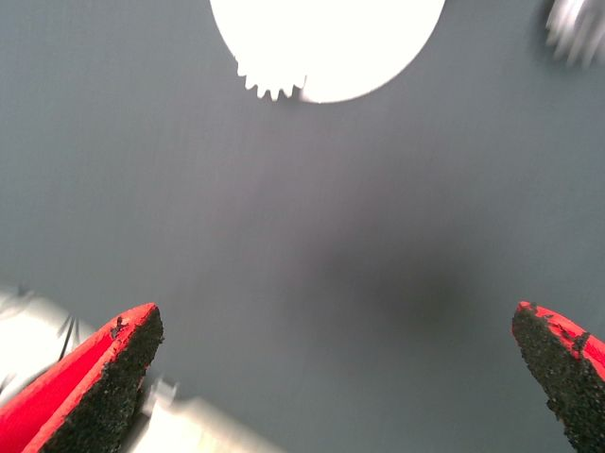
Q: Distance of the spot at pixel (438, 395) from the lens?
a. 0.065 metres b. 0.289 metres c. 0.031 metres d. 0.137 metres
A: b
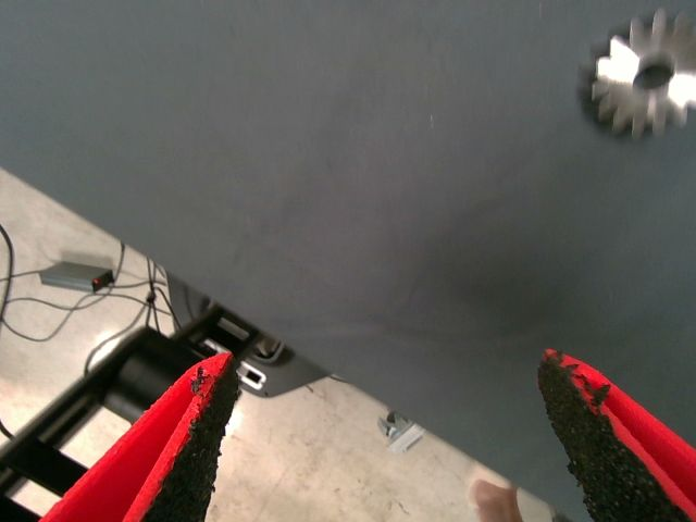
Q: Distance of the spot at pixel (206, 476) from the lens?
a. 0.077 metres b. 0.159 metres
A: a
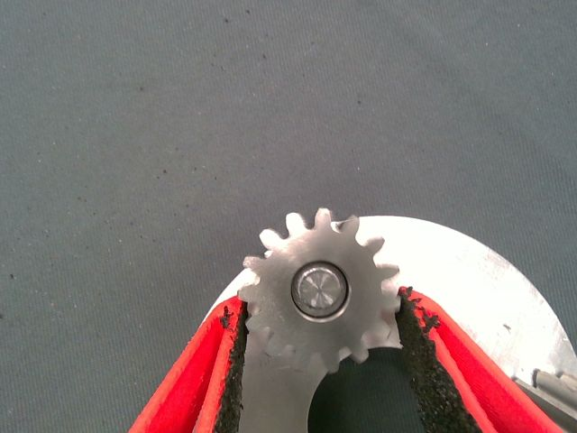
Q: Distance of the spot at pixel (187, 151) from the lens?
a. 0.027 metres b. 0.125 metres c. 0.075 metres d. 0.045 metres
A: b
